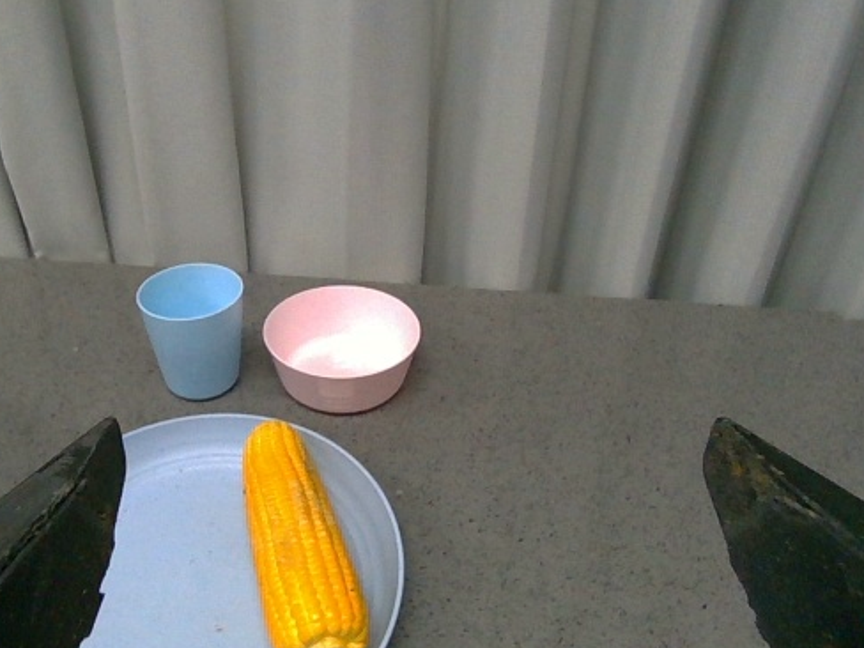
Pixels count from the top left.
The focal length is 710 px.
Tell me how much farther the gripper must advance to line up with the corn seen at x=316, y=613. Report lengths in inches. 5.2 in
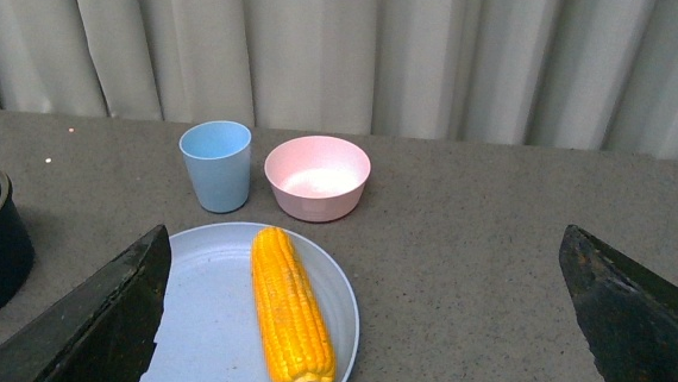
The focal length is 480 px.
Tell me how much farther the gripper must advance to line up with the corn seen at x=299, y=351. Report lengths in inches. 5.3 in
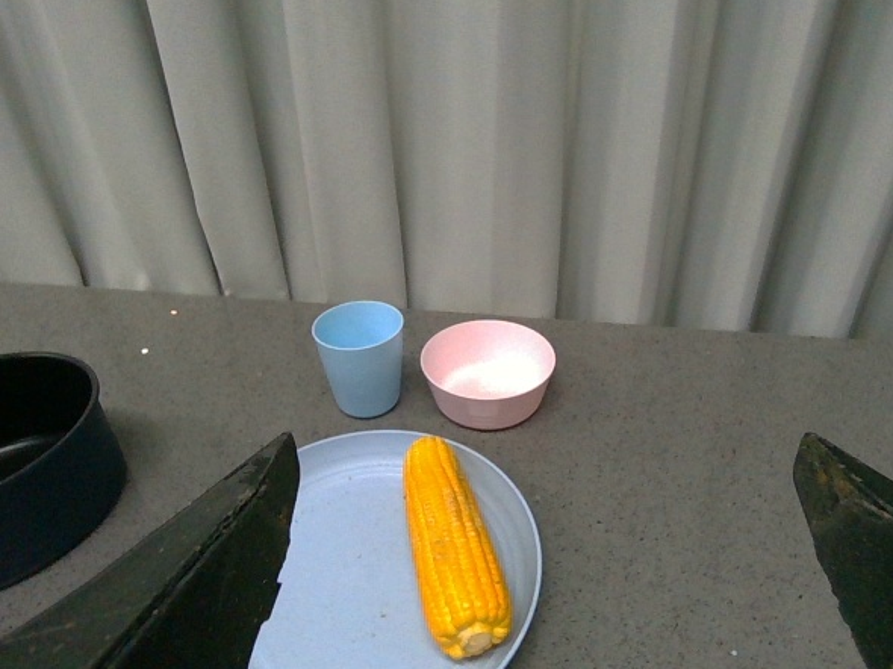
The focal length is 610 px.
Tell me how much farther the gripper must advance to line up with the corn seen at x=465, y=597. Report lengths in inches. 5.2 in
